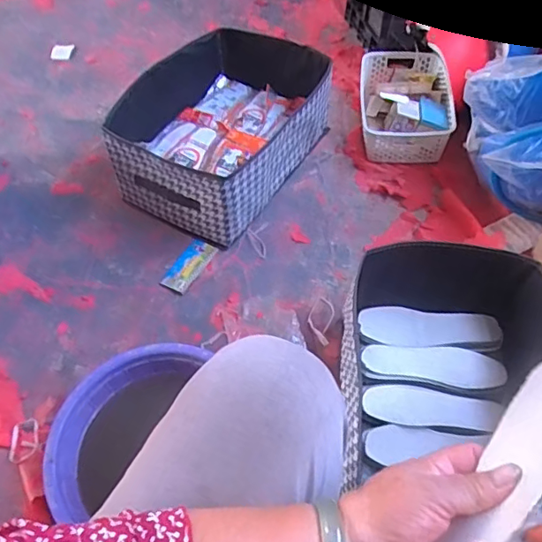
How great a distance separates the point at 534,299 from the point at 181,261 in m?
0.617

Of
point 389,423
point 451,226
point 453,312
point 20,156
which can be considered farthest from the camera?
point 20,156

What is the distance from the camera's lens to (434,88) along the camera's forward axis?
4.136ft

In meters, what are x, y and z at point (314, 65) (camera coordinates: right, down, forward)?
(0.094, -0.441, 1.132)

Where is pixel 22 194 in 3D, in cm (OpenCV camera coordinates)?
(-53.4, -16.4, 113.1)

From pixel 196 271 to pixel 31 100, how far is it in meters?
0.718

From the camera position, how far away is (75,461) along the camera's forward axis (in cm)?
74.7

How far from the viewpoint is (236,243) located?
1.042 metres

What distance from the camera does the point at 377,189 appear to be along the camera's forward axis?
1134 mm

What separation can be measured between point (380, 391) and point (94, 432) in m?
0.437

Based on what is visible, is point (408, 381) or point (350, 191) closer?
point (408, 381)

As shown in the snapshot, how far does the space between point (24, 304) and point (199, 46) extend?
0.664 m

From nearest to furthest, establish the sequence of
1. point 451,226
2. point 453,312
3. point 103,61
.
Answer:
point 453,312 < point 451,226 < point 103,61

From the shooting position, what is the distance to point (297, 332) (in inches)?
36.46

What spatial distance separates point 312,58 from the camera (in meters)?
1.132

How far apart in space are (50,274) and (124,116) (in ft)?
1.122

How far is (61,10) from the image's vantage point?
160.6cm

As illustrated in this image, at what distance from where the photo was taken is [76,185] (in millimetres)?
1175

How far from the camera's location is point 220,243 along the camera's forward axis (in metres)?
1.030

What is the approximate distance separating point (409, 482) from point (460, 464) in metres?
0.048

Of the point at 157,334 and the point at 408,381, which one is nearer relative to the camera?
the point at 408,381

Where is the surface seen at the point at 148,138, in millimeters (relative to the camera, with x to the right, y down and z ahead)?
(-261, -284, 1127)
